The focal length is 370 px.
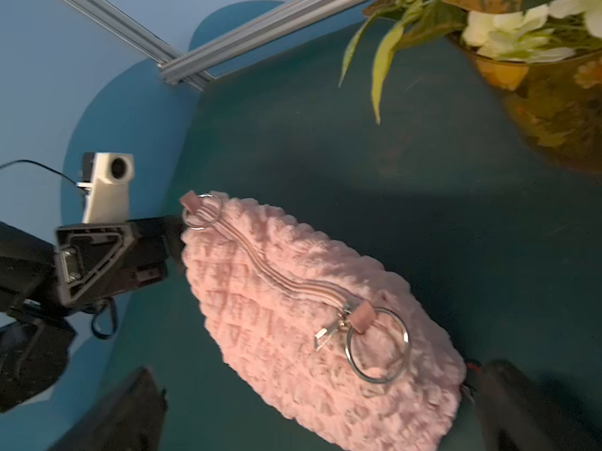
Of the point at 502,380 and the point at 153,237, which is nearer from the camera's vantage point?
the point at 502,380

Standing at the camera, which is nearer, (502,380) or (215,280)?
(502,380)

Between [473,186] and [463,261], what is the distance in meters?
0.072

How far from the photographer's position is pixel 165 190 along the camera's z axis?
0.850 m

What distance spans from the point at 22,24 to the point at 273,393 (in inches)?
29.68

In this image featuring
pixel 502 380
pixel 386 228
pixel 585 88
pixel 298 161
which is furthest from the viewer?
pixel 298 161

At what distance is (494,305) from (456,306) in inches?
1.27

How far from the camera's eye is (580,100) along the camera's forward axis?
220mm

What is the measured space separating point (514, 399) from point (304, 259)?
22.7cm

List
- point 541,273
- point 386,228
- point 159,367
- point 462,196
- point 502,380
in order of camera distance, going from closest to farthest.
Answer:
point 502,380
point 541,273
point 462,196
point 386,228
point 159,367

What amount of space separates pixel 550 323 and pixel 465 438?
11.0cm

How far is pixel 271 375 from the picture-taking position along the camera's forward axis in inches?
12.38

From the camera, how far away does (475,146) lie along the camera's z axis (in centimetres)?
37.0

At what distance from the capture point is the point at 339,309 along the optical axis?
277 mm

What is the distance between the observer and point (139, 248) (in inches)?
15.70

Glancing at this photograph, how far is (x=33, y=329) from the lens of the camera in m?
0.404

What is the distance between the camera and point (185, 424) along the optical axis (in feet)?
1.788

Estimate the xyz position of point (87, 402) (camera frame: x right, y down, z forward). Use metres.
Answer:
(-0.439, 0.335, 0.802)

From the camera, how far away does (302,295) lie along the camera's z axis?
0.969 feet

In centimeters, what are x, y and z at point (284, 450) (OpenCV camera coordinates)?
(-1.7, 22.5, 42.3)

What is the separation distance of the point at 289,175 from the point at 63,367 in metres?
0.352

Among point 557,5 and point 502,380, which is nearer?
point 502,380

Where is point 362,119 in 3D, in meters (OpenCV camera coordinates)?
(0.085, -0.137, 0.486)
